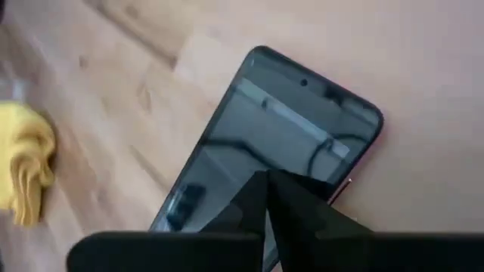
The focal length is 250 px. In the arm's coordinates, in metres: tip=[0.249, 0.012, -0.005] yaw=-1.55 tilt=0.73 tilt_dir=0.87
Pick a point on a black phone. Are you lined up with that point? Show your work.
Black phone: pixel (303, 129)
Going straight down, the gripper lands at: (277, 177)
Gap right in the image ~ 0.016 m
Gap up in the image ~ 0.022 m
Image right, in the arm's axes = (cos(yaw), sin(yaw)) = (cos(-1.55), sin(-1.55)) = (0.021, -1.000)
Image up, in the arm's axes = (-sin(yaw), cos(yaw)) = (1.000, 0.021)
Move = gap right * image right + gap up * image up = 0.016 * (0.021, -1.000) + 0.022 * (1.000, 0.021) = (0.022, -0.016) m
Goal = tip + move = (0.249, 0.012) + (0.022, -0.016) = (0.271, -0.004) m
Distance to move = sqrt(0.022**2 + (-0.016)**2) = 0.027 m
Lined up (within 0.02 m)? 0.027 >= 0.02, so no
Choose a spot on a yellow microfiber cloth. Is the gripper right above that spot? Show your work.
Yellow microfiber cloth: pixel (27, 170)
Going straight down, the gripper lands at: (277, 177)
Gap right in the image ~ -0.272 m
Gap up in the image ~ -0.002 m
Image right, in the arm's axes = (cos(yaw), sin(yaw)) = (cos(-1.55), sin(-1.55)) = (0.021, -1.000)
Image up, in the arm's axes = (-sin(yaw), cos(yaw)) = (1.000, 0.021)
Move = gap right * image right + gap up * image up = -0.272 * (0.021, -1.000) + (-0.002) * (1.000, 0.021) = (-0.008, 0.272) m
Goal = tip + move = (0.249, 0.012) + (-0.008, 0.272) = (0.241, 0.284) m
Distance to move = sqrt((-0.008)**2 + 0.272**2) = 0.272 m
Lined up (within 0.02 m)? 0.272 >= 0.02, so no
